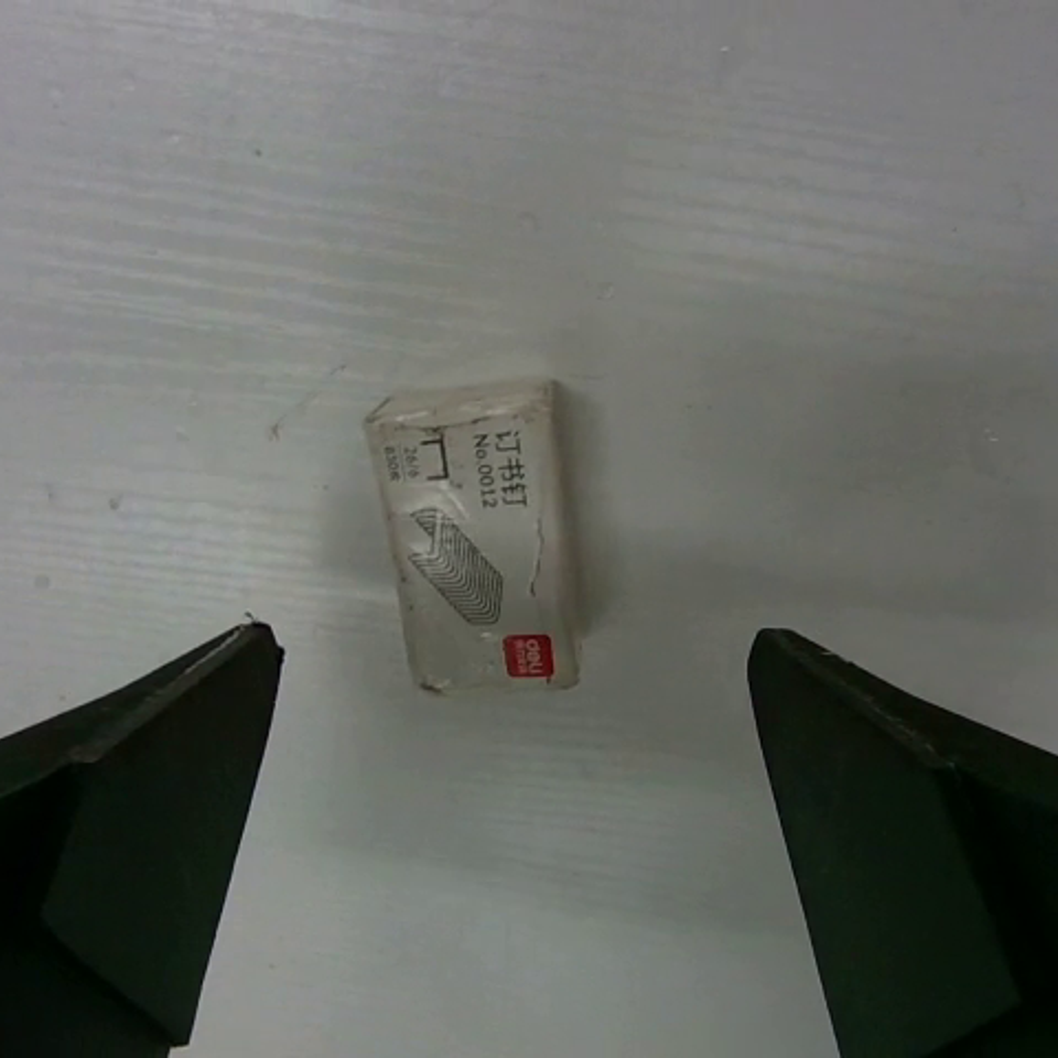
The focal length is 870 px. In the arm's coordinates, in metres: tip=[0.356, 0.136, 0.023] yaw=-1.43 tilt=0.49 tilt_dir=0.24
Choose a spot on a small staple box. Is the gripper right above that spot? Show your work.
Small staple box: at (474, 536)
Spot straight below the gripper: (509, 637)
Gap right in the picture ≈ -0.006 m
Gap up in the picture ≈ 0.019 m
Picture right, in the arm's axes = (cos(yaw), sin(yaw)) = (cos(-1.43), sin(-1.43)) = (0.140, -0.990)
Picture up, in the arm's axes = (-sin(yaw), cos(yaw)) = (0.990, 0.140)
Move = gap right · picture right + gap up · picture up = -0.006 · (0.140, -0.990) + 0.019 · (0.990, 0.140) = (0.018, 0.009) m
Target = tip + move = (0.356, 0.136) + (0.018, 0.009) = (0.374, 0.145) m
Length of the move = √(0.018² + 0.009²) = 0.02012 m
Lined up (within 0.02 m)? 0.02012 ≥ 0.02, so no
